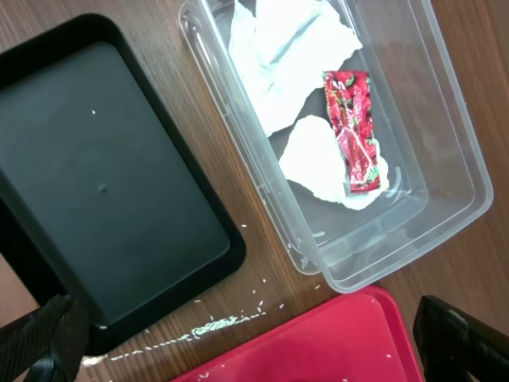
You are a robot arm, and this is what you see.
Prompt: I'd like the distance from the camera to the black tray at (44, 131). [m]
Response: Approx. 0.328 m

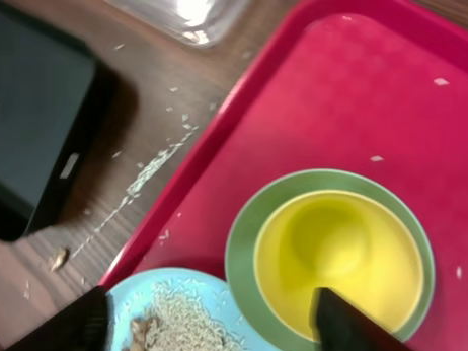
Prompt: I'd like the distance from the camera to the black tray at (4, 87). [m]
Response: Approx. 0.327 m

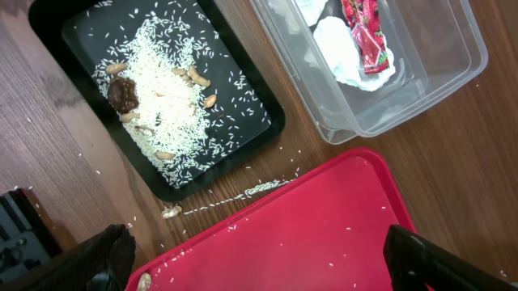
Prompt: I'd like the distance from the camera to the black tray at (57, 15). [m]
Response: Approx. 0.306 m

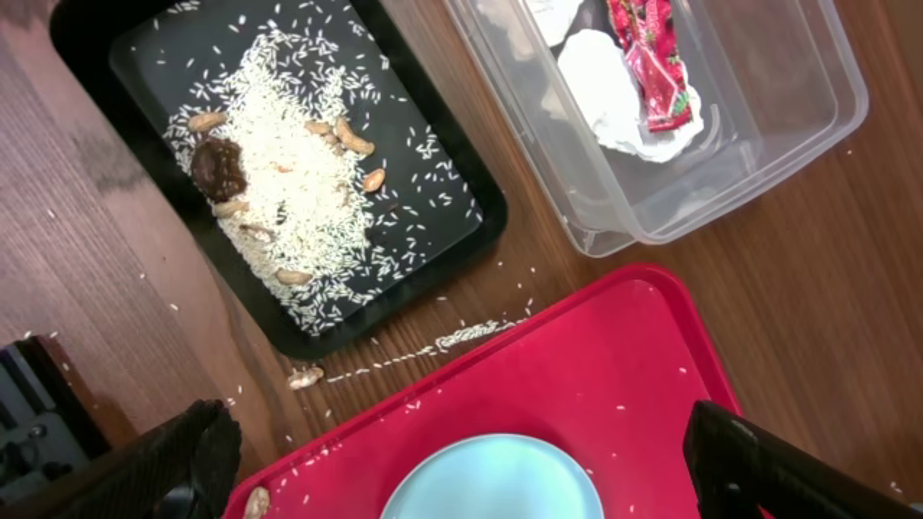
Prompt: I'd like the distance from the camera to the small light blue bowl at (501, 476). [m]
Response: Approx. 0.372 m

